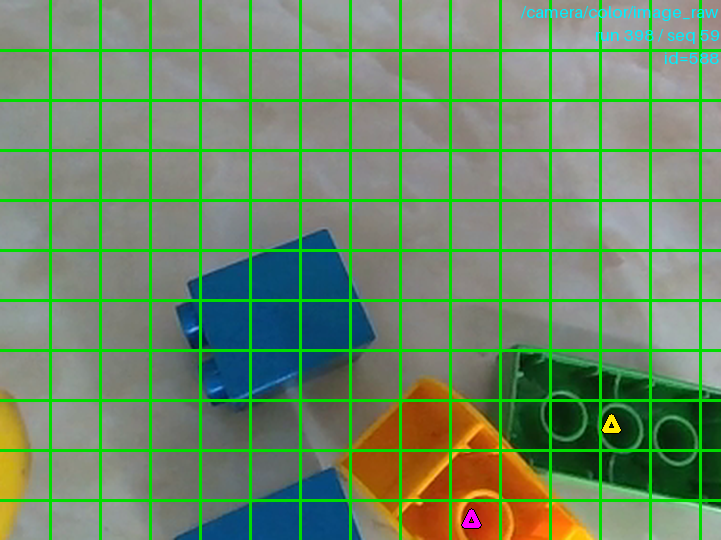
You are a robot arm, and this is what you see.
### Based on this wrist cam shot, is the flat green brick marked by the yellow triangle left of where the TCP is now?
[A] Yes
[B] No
B

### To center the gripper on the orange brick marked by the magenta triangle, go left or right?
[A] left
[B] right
B

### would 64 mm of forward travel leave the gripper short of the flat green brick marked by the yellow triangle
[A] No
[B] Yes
B

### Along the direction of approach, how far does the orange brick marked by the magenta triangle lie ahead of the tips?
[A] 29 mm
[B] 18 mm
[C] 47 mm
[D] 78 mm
C

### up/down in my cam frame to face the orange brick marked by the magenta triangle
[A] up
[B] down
B

